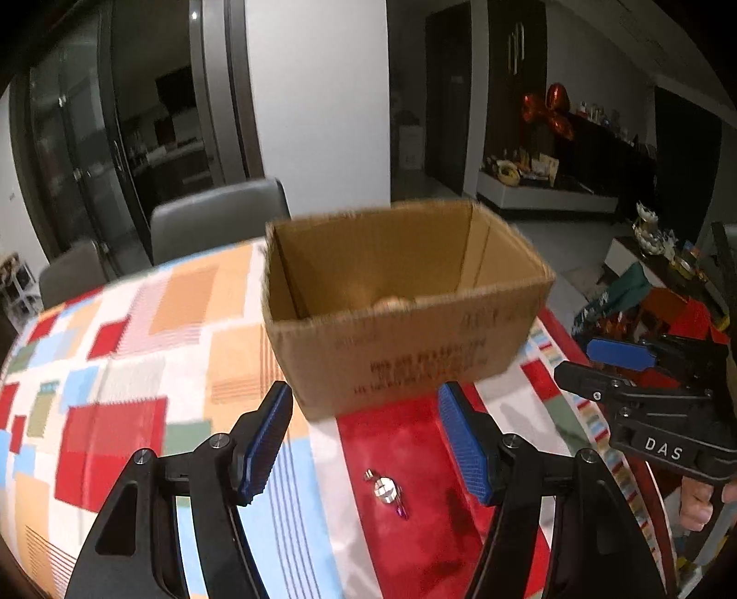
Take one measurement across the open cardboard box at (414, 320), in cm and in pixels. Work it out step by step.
Real size ~ 19.4 cm
Opposite edges: (386, 206), (432, 390)
Apparent size = sqrt((432 - 386)**2 + (390 - 206)**2) = 190 px
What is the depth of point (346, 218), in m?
0.28
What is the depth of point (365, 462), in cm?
24.4
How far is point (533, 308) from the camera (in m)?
0.22
